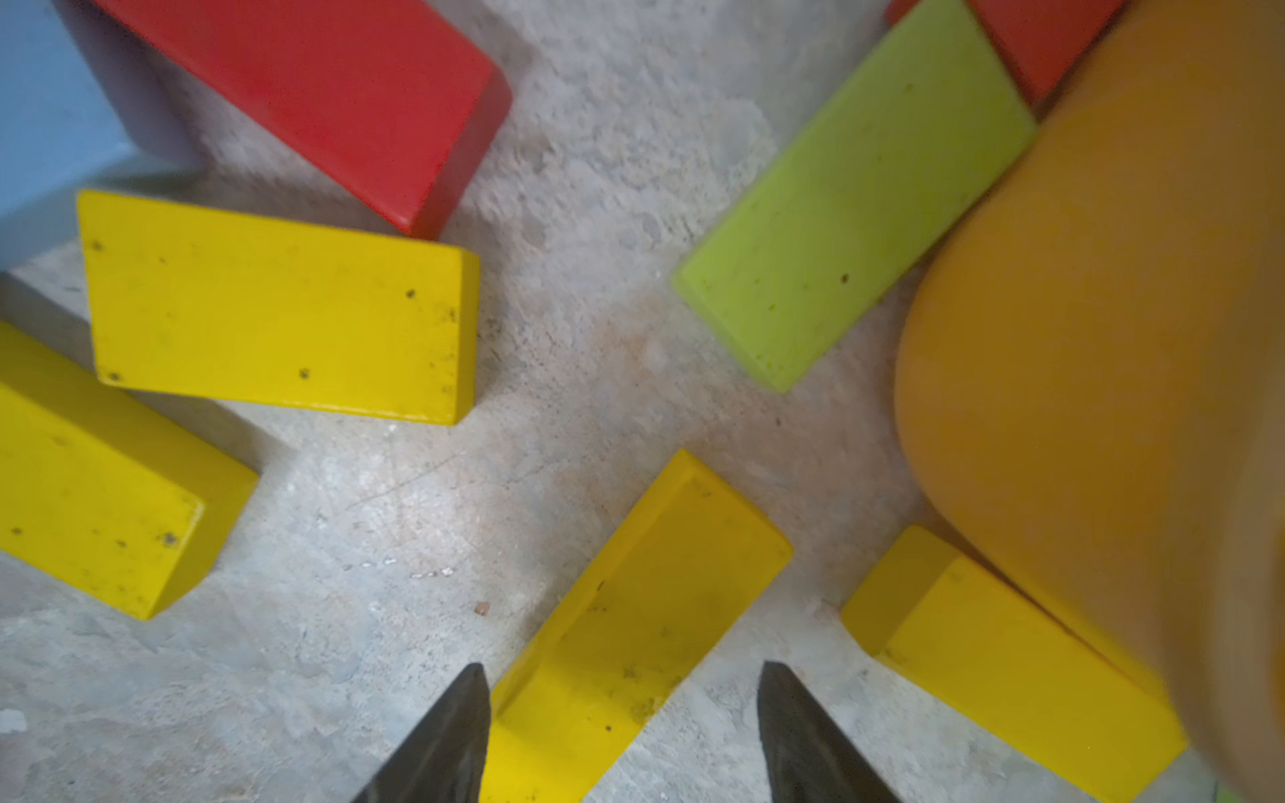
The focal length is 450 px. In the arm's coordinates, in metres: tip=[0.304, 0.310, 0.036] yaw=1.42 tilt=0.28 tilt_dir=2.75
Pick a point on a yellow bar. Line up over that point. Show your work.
Yellow bar: at (122, 497)
Spot straight below the gripper: (626, 666)
Error right in the image ≈ -0.095 m
Error up in the image ≈ 0.039 m
Image right, in the arm's axes = (cos(yaw), sin(yaw)) = (cos(1.42), sin(1.42)) = (0.150, 0.989)
Image up, in the arm's axes = (-sin(yaw), cos(yaw)) = (-0.989, 0.150)
Move = error right * image right + error up * image up = -0.095 * (0.150, 0.989) + 0.039 * (-0.989, 0.150) = (-0.053, -0.088) m
Target = tip + move = (0.304, 0.310) + (-0.053, -0.088) = (0.251, 0.222) m
Length of the move = sqrt((-0.053)^2 + (-0.088)^2) = 0.103 m
Already lined up (within 0.02 m)? 0.103 >= 0.02, so no
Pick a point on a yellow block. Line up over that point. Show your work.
Yellow block: at (247, 308)
Spot straight below the gripper: (626, 666)
Error right in the image ≈ -0.067 m
Error up in the image ≈ 0.072 m
Image right, in the arm's axes = (cos(yaw), sin(yaw)) = (cos(1.42), sin(1.42)) = (0.150, 0.989)
Image up, in the arm's axes = (-sin(yaw), cos(yaw)) = (-0.989, 0.150)
Move = error right * image right + error up * image up = -0.067 * (0.150, 0.989) + 0.072 * (-0.989, 0.150) = (-0.081, -0.055) m
Target = tip + move = (0.304, 0.310) + (-0.081, -0.055) = (0.223, 0.255) m
Length of the move = sqrt((-0.081)^2 + (-0.055)^2) = 0.098 m
Already lined up (within 0.02 m)? 0.098 >= 0.02, so no
